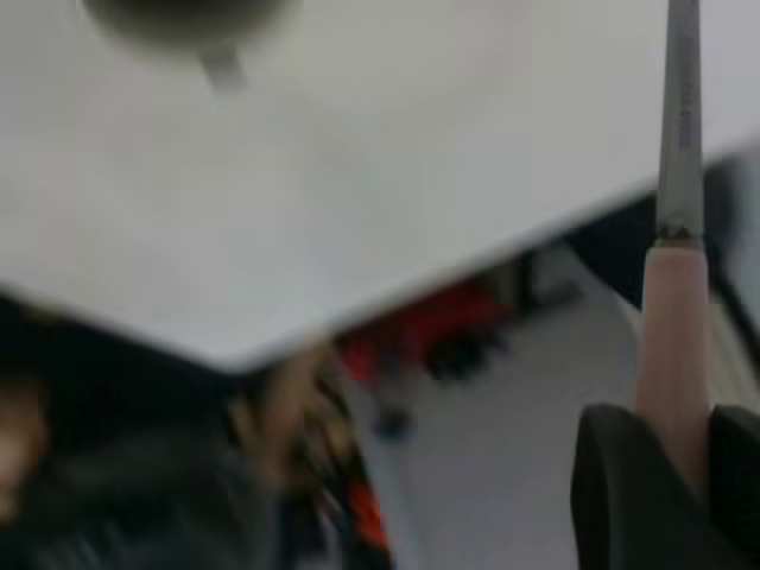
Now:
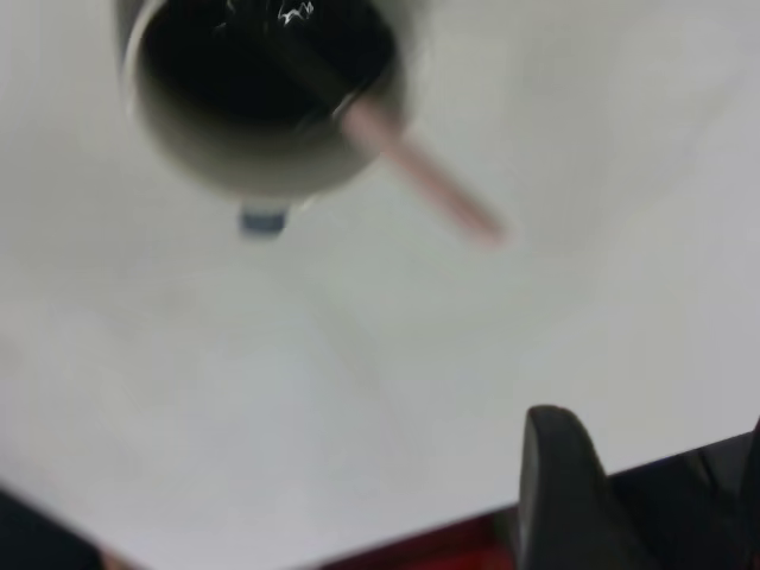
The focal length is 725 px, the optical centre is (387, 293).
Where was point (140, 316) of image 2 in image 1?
[138, 154]
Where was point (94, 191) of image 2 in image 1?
[74, 46]
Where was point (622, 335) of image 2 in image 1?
[574, 101]
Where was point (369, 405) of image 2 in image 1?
[355, 203]
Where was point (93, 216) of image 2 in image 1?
[77, 69]
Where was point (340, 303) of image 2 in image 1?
[313, 114]
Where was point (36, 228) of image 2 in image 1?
[30, 88]
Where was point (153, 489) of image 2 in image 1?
[181, 304]
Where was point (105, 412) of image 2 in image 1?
[125, 244]
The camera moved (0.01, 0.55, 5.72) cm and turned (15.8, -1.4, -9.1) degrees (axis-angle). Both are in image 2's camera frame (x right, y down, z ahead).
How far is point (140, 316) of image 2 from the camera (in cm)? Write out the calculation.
In image 1: (138, 154)
Lens distortion: small
Without the rotation = (138, 154) rotated by (-15.8, 1.4, 9.1) degrees = (171, 320)
Parallax in x = 171 − 140 = 31 px
Pixels from centre = 171 − 387 = -216 px
Depth = (focal length × move right − pixels from centre × move ahead) / parallax = (725 × 0.01 − (-216) × 5.72) / 31 = (7.25 − (-1235.52)) / 31 = 1242.77 / 31 = 40.1 cm
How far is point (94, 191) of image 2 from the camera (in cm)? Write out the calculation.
In image 1: (74, 46)
Lens distortion: small
Without the rotation = (74, 46) rotated by (-15.8, 1.4, 9.1) degrees = (137, 214)
Parallax in x = 137 − 94 = 43 px
Pixels from centre = 137 − 387 = -250 px
Depth = (focal length × move right − pixels from centre × move ahead) / parallax = (725 × 0.01 − (-250) × 5.72) / 43 = (7.25 − (-1430)) / 43 = 1437.25 / 43 = 33.4 cm
